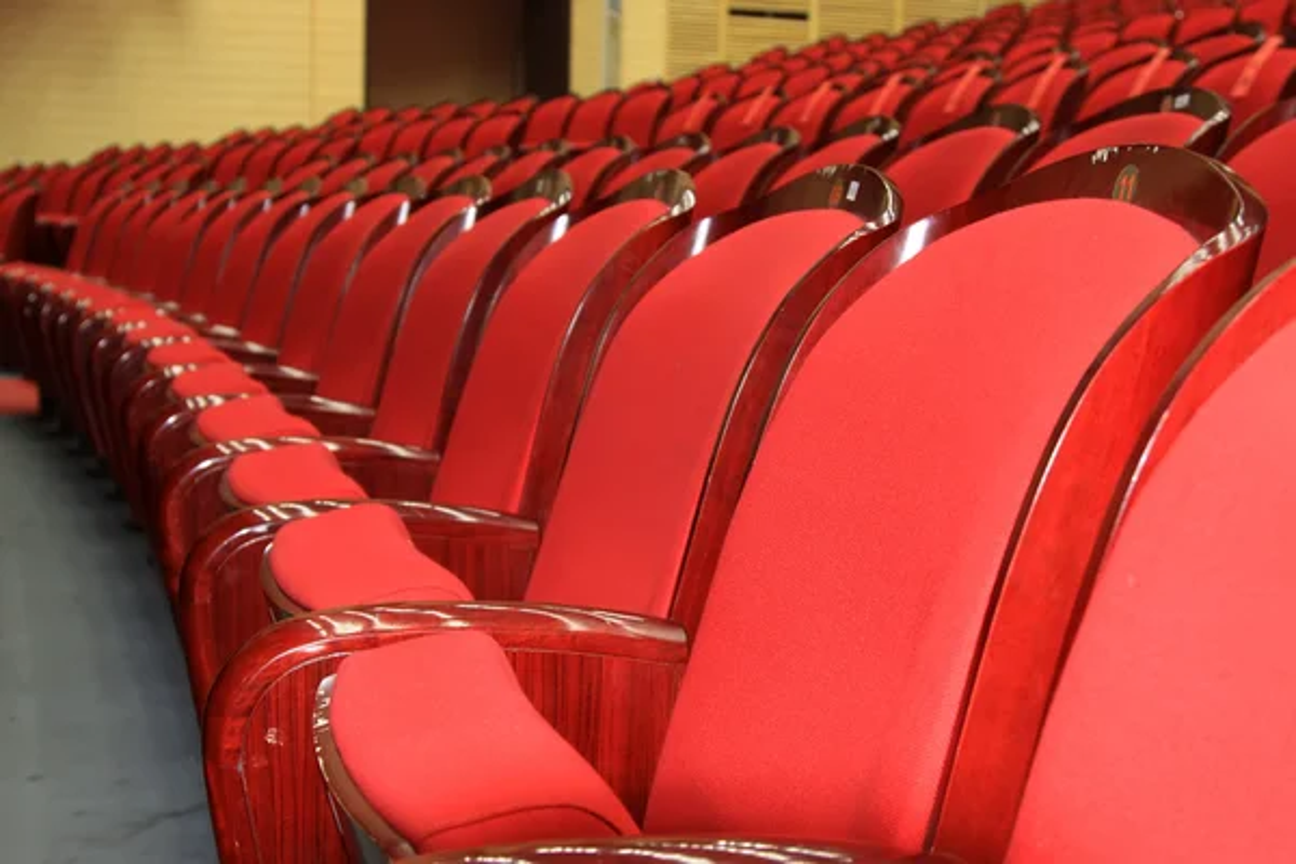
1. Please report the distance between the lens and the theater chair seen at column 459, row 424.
approximately 333.4 cm
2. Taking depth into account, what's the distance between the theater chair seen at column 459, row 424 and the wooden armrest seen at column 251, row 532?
approximately 54.2 cm
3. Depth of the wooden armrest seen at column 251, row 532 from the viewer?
approximately 285.5 cm
